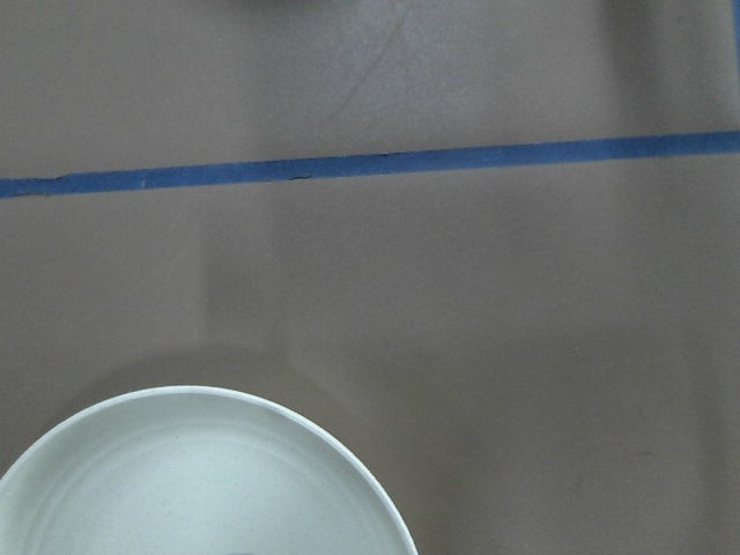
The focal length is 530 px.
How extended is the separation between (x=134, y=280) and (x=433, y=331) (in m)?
0.145

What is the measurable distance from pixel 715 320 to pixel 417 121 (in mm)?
164

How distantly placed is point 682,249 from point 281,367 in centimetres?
19.4

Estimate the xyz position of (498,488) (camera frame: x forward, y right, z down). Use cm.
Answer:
(24.4, 5.8, 9.7)

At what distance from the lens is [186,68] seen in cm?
26.1

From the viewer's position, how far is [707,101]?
0.814ft

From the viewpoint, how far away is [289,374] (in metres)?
0.251

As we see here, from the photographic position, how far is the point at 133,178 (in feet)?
0.852

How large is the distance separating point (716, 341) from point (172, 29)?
0.974ft

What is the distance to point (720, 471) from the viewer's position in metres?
0.239

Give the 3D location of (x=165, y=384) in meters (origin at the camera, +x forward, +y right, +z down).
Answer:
(0.255, -0.098, 0.052)

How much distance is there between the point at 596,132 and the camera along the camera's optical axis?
0.820 feet

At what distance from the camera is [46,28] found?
10.48 inches

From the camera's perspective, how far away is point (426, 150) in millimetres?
253

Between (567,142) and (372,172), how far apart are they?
9.2 cm

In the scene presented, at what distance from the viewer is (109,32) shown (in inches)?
10.41

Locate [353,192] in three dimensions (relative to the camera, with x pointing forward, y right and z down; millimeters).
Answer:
(254, -9, -40)

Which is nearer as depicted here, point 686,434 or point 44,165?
point 686,434

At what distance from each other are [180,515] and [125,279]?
0.376 feet
